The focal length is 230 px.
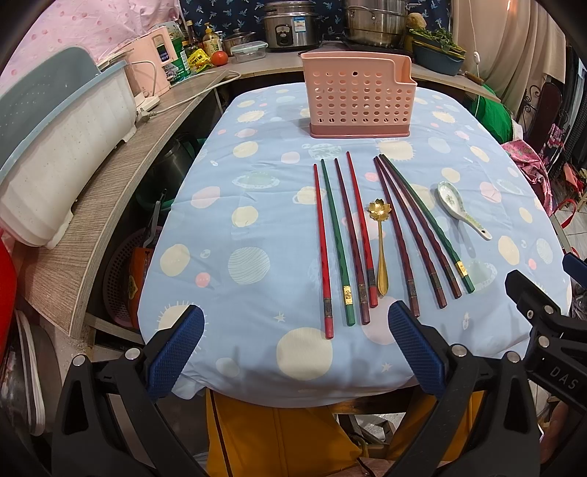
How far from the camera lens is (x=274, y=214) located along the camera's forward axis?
0.28 m

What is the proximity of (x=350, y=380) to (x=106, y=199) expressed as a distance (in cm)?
39.9

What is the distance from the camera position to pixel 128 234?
1.816 feet

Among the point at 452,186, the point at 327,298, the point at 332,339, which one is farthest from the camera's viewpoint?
the point at 452,186

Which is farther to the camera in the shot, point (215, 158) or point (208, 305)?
point (215, 158)

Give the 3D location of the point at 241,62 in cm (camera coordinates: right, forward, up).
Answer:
(-21.6, 69.4, 71.5)

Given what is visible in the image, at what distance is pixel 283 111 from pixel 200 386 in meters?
0.52

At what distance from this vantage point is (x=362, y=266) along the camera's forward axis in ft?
0.76

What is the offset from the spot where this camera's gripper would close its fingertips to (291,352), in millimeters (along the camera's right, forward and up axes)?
(-3, 62, -72)

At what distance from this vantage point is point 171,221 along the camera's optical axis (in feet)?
0.99

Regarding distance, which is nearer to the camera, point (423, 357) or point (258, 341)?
point (423, 357)

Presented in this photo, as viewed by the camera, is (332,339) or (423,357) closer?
(423,357)

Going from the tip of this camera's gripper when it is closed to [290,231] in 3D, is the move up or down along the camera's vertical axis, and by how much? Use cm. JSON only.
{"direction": "up", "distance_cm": 4.2}

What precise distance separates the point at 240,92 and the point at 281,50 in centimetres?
32.6

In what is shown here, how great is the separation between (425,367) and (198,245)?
271 millimetres

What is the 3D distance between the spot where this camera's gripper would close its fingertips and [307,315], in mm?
91

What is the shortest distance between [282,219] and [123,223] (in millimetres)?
581

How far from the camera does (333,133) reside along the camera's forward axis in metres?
0.36

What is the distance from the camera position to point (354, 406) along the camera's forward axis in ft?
1.17

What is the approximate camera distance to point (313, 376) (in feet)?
0.59

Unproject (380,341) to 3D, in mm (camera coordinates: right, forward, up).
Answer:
(82, 186, -97)

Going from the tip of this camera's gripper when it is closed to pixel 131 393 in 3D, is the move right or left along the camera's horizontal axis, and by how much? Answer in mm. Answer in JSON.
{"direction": "left", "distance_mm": 49}

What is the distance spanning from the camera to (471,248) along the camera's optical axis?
0.22 metres

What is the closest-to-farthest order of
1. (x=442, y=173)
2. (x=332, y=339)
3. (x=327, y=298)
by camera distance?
(x=332, y=339) → (x=327, y=298) → (x=442, y=173)

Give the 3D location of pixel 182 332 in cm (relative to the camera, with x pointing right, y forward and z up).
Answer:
(-4.8, 8.3, -4.1)

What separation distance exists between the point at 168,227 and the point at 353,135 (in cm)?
33.5

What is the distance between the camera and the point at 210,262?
0.835ft
